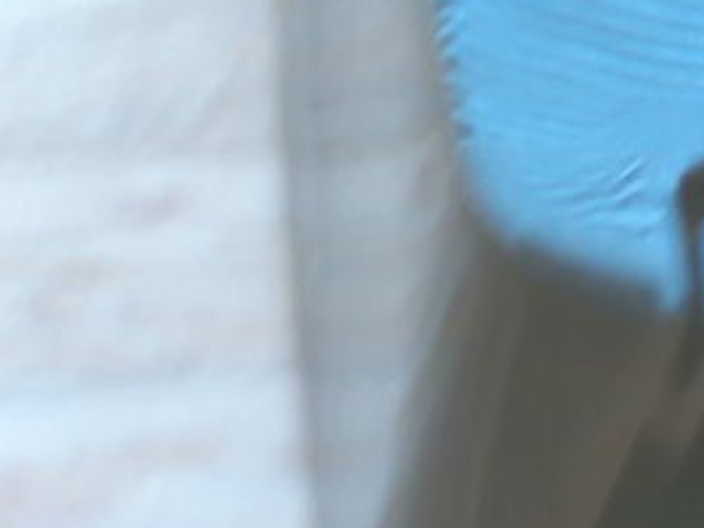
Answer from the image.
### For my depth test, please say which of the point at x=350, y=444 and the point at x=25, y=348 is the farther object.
the point at x=25, y=348

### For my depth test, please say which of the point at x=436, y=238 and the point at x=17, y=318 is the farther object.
the point at x=17, y=318

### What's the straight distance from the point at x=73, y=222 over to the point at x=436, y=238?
Best guess: 16.0 cm.

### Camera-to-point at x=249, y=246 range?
I'd say 30.9 cm.

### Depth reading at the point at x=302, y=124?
I'd estimate 29.6 cm.

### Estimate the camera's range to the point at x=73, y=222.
About 30.8 cm from the camera.

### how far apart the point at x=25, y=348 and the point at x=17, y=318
Estimated: 0.6 cm.

